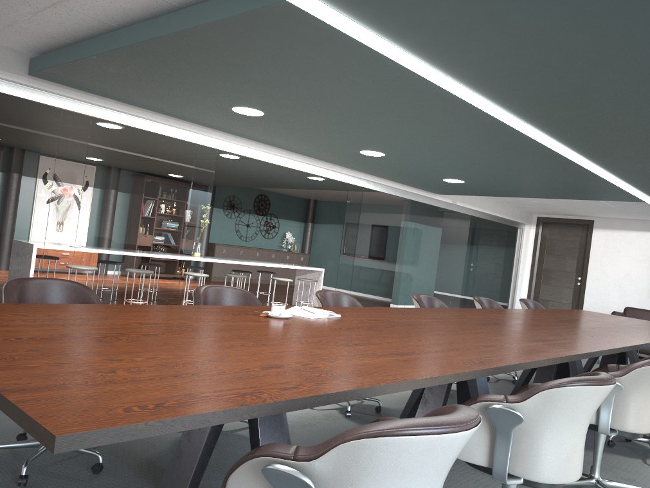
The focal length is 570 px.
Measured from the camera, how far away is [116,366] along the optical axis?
142cm

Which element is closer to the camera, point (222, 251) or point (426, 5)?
point (426, 5)

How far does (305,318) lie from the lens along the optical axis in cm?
279

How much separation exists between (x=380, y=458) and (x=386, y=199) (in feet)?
21.9

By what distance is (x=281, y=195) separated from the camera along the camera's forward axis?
1417 cm

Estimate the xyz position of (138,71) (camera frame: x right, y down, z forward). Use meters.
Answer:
(-1.20, -1.11, 3.66)

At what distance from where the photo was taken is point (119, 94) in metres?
4.41

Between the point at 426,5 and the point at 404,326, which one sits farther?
the point at 404,326

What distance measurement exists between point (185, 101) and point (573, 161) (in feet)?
10.5

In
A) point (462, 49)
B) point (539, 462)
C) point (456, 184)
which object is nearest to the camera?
point (539, 462)

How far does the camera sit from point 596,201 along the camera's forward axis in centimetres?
813

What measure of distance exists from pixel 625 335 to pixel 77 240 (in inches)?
168

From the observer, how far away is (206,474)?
252 cm

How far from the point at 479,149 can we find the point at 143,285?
317 centimetres

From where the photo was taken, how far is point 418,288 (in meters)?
8.42

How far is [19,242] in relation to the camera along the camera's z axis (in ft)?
14.2

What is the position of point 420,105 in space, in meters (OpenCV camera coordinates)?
(0.61, -0.88, 3.61)

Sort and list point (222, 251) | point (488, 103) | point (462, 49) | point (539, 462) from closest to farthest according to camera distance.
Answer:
point (539, 462) < point (462, 49) < point (488, 103) < point (222, 251)

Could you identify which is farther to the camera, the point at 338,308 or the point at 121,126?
the point at 121,126

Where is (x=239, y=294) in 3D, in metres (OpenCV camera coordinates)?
(-0.50, 0.30, 3.36)

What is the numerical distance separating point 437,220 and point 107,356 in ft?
24.7

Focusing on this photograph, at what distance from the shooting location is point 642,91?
283 cm

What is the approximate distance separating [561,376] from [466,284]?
16.1ft
